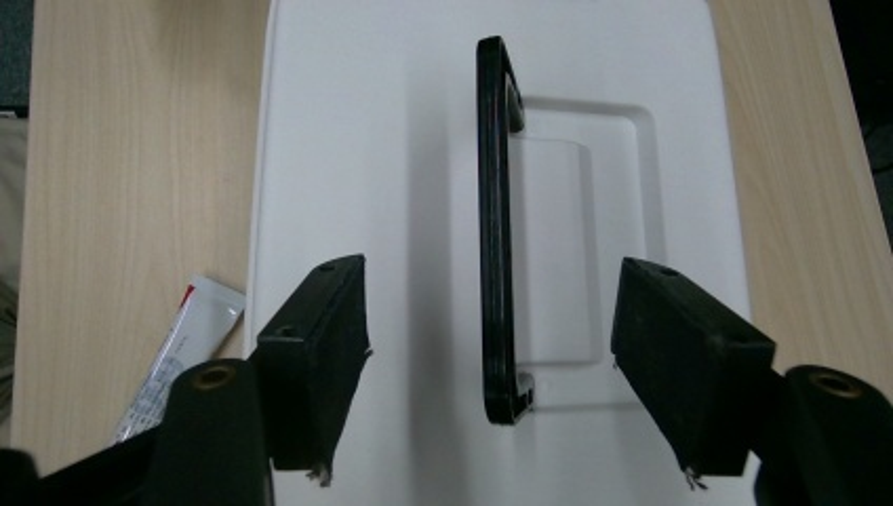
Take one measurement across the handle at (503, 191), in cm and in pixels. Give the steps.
Actual size ≈ 9.9 cm
Endpoints: (499, 36), (509, 424)
Apparent size = √((509 - 499)² + (424 - 36)²) = 388 px
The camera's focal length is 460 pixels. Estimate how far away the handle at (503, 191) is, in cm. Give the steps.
Distance from the camera = focal length · actual size / apparent size = 460 · 9.9 / 388 = 11.7 cm
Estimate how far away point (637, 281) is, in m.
0.091
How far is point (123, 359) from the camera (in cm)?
26.1
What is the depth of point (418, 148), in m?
0.157
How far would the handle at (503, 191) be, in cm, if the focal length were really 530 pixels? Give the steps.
Distance from the camera = focal length · actual size / apparent size = 530 · 9.9 / 388 = 13.5 cm
